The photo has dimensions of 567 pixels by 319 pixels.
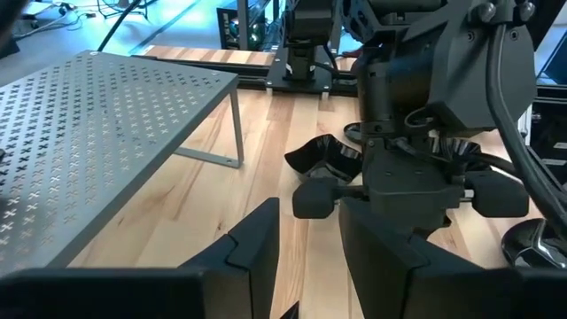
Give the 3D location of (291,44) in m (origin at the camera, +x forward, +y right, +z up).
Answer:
(0.515, 0.010, 0.212)

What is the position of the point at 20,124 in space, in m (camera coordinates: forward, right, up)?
(0.249, -0.232, 0.033)

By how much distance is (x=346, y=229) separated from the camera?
97 millimetres

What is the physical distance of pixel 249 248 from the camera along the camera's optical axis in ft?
0.218

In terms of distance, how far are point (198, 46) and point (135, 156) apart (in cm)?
298.1

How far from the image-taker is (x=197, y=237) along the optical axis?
0.323 metres

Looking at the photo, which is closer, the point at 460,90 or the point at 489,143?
the point at 460,90

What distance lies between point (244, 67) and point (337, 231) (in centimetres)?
42.1

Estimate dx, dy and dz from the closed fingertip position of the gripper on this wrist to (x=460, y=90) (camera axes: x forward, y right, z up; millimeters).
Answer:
(46, 85, 58)

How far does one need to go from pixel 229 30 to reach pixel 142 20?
5.904 ft

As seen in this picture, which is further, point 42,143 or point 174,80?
point 174,80

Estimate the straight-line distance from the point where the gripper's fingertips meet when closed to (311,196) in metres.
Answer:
0.136

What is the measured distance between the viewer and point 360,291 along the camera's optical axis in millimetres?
87

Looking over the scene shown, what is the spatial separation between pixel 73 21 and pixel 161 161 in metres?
4.215

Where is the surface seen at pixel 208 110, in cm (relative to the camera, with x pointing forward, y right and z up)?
(28.1, -7.5, 5.1)

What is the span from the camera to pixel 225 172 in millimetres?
399

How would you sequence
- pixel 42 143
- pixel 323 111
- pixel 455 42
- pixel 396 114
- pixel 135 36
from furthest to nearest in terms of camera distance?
pixel 135 36 → pixel 323 111 → pixel 42 143 → pixel 396 114 → pixel 455 42

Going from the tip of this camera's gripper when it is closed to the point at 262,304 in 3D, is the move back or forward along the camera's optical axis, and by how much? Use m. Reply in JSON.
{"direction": "back", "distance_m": 0.037}

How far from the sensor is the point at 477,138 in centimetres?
46.2

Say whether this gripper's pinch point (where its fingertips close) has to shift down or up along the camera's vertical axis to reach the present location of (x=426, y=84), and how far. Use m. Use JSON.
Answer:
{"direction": "up", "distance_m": 0.065}

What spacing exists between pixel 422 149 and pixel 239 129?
0.231 metres

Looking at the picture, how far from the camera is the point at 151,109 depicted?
0.266 m

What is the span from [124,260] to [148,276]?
0.319 m

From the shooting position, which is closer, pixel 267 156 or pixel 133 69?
pixel 133 69

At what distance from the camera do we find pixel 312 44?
1.682ft

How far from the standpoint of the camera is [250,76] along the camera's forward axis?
1.905 feet

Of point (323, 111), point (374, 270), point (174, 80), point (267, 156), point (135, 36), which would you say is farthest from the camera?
point (135, 36)
